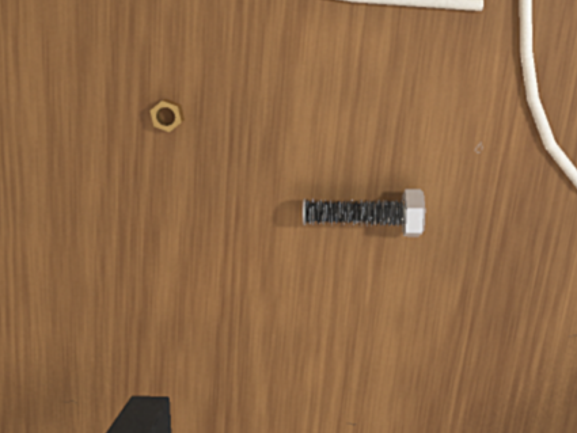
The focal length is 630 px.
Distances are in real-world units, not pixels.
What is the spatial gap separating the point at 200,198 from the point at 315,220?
44 mm

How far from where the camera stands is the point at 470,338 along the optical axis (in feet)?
0.81

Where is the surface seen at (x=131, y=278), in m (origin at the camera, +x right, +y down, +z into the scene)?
(-0.059, 0.023, 0.249)

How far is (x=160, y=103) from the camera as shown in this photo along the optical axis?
22.0 centimetres

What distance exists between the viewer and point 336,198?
0.23m

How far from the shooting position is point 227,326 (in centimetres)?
25.3

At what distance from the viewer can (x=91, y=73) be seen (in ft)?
0.73

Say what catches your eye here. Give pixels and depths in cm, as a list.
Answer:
- bolt (372, 212): 22.0 cm
- nut (160, 121): 22.5 cm

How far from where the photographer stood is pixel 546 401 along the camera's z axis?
0.25 metres

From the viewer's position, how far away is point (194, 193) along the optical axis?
0.24 m

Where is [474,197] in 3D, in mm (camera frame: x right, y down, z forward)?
(69, -7, 228)

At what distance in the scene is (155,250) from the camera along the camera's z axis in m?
0.24
